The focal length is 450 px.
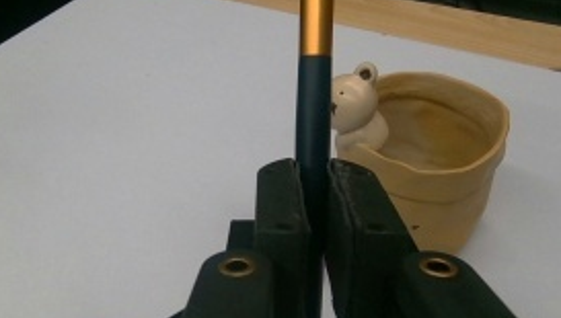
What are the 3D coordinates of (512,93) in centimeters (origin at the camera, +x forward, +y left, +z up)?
(32.7, -16.8, 4.7)

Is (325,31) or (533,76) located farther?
(533,76)

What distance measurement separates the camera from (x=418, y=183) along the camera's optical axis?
7.54 inches

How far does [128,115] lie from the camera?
15.18 inches

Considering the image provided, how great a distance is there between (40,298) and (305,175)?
248mm

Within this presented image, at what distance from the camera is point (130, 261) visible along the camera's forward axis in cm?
27.6

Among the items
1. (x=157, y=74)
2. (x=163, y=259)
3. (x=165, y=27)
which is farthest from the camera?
(x=165, y=27)

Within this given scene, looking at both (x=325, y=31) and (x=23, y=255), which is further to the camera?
(x=23, y=255)

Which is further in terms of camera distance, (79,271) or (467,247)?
(79,271)

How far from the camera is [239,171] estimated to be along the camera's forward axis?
0.316 metres

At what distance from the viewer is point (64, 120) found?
39.6cm

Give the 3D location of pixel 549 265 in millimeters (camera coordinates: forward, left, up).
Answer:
(229, -140, -56)

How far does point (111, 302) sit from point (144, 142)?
0.460ft

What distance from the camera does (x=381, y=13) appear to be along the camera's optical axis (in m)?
0.473

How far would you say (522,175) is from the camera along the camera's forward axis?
0.274 m

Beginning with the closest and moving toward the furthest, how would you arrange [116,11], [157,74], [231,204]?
1. [231,204]
2. [157,74]
3. [116,11]

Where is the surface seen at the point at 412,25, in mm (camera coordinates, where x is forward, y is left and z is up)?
(448, -129, 130)

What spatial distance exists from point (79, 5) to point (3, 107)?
198 millimetres

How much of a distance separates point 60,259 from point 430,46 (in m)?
0.330

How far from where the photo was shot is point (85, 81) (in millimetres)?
439

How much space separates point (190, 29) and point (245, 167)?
8.69 inches

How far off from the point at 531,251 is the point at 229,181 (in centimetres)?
18.9

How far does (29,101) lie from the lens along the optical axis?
1.401 ft
